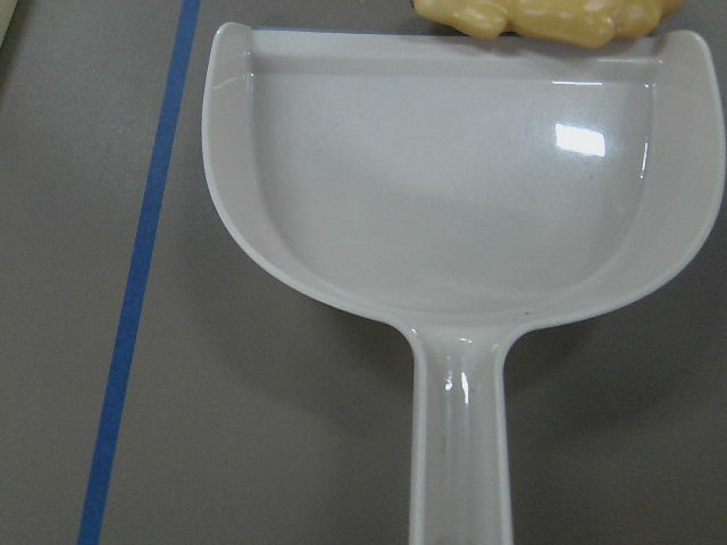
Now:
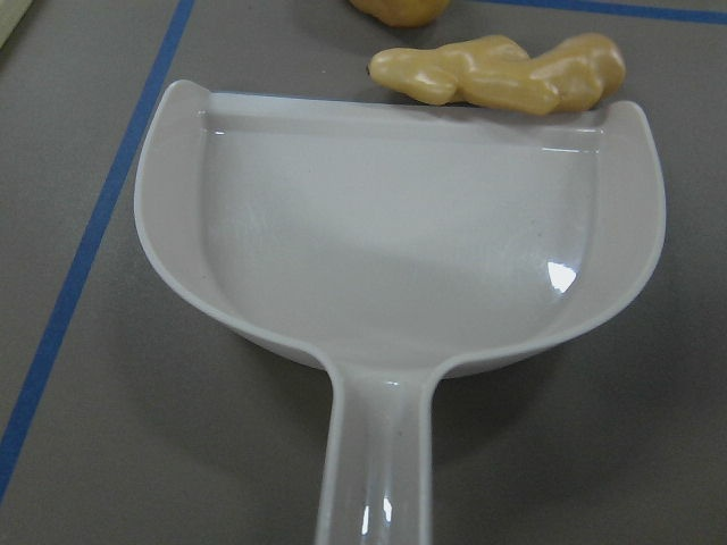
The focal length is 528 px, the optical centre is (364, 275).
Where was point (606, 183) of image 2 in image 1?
[660, 119]
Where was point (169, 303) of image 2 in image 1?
[237, 258]
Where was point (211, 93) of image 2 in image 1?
[254, 31]
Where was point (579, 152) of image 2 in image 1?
[635, 86]
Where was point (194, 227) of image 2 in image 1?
[252, 181]
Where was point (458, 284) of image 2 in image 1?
[513, 229]
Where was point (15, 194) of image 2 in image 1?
[67, 151]
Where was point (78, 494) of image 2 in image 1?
[179, 435]
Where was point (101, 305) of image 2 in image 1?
[172, 262]
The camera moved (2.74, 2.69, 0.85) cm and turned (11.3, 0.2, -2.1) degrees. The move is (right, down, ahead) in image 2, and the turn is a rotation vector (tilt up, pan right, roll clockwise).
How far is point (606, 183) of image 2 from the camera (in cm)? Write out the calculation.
Match in image 1: (660, 119)
Lens distortion: small
Without the rotation = (660, 119) rotated by (-11.3, -0.2, 2.1) degrees = (651, 238)
Disparity in y = 238 - 183 = 55 px
Pixels from centre = 238 - 275 = -37 px
Depth = (focal length * move down - pixels from centre * move ahead) / disparity = (528 * 2.69 - (-37) * 0.85) / 55 = (1420.32 - (-31.45)) / 55 = 1451.77 / 55 = 26.4 cm
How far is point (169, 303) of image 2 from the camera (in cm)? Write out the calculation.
Match in image 1: (237, 258)
Lens distortion: small
Without the rotation = (237, 258) rotated by (-11.3, -0.2, 2.1) degrees = (232, 358)
Disparity in x = 232 - 169 = 63 px
Pixels from centre = 232 - 364 = -132 px
Depth = (focal length * move right - pixels from centre * move ahead) / disparity = (528 * 2.74 - (-132) * 0.85) / 63 = (1446.72 - (-112.2)) / 63 = 1558.92 / 63 = 24.7 cm
